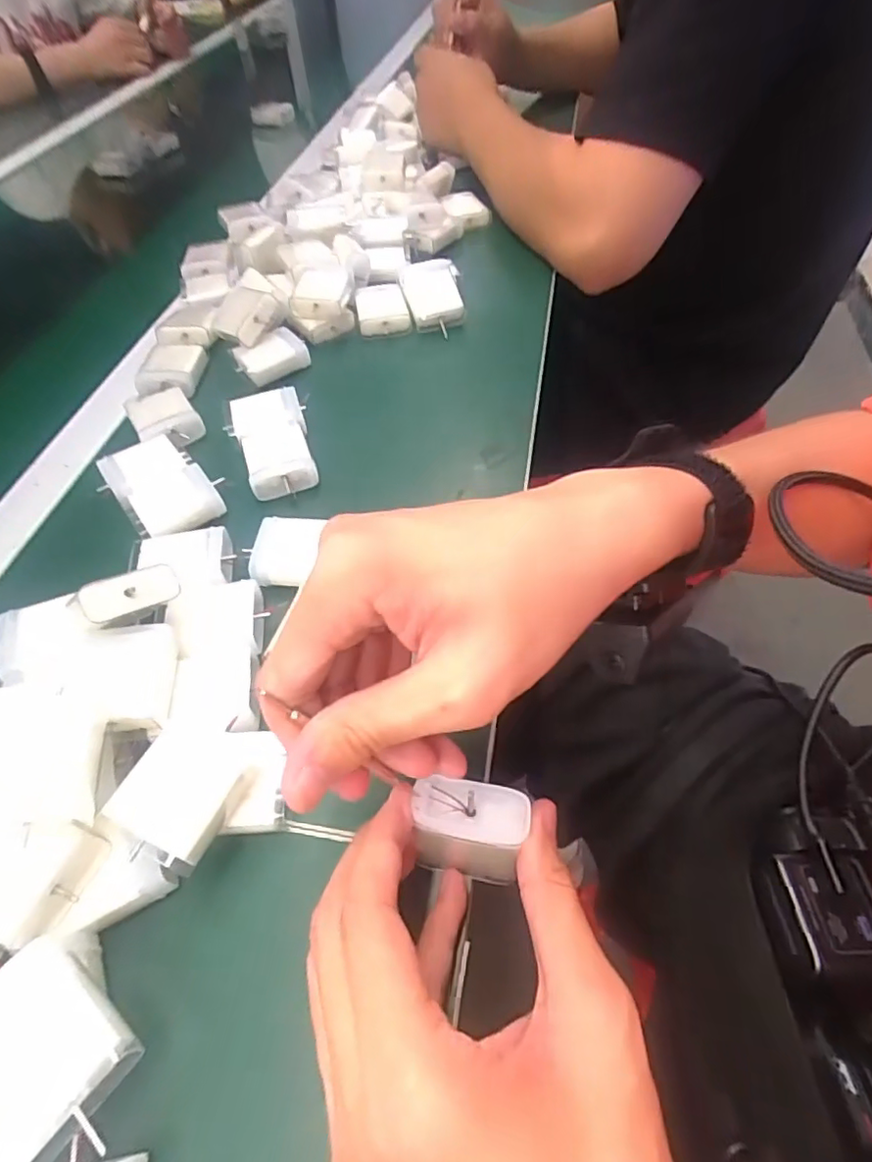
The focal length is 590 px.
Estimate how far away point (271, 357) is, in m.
0.448
